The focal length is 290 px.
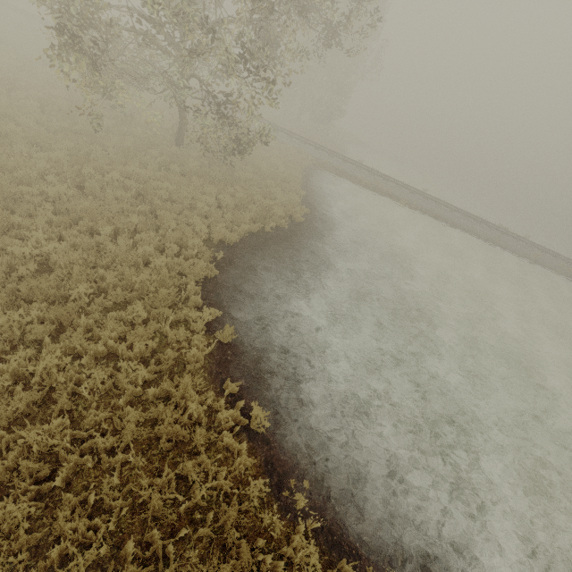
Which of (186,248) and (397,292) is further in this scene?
(397,292)

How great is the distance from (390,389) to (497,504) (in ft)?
11.0

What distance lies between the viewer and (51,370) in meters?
4.98

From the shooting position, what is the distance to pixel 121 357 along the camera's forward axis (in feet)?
19.3

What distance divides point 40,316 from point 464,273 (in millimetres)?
21145

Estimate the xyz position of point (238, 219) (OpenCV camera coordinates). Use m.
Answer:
(-1.94, -2.70, 11.60)

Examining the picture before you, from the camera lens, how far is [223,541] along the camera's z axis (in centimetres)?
439

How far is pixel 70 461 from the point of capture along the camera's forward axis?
4320 mm

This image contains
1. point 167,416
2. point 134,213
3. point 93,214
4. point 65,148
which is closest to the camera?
point 167,416

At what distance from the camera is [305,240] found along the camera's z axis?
13.2 meters

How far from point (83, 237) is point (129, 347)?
3685 millimetres

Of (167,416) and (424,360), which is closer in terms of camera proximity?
(167,416)

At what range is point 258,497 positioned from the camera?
4984mm

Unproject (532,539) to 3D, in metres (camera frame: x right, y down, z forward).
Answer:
(5.59, 5.75, 6.49)

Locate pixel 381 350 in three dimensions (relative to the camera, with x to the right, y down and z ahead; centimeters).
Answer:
(315, 215, 947)

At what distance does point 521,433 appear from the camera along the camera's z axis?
9031mm

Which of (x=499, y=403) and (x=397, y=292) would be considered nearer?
(x=499, y=403)

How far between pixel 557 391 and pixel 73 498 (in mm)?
16173

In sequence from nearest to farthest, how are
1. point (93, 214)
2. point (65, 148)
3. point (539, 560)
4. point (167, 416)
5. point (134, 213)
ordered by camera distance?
point (167, 416) → point (539, 560) → point (93, 214) → point (134, 213) → point (65, 148)

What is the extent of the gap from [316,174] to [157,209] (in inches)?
621

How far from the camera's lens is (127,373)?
561cm

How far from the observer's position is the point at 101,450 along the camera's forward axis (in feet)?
15.0
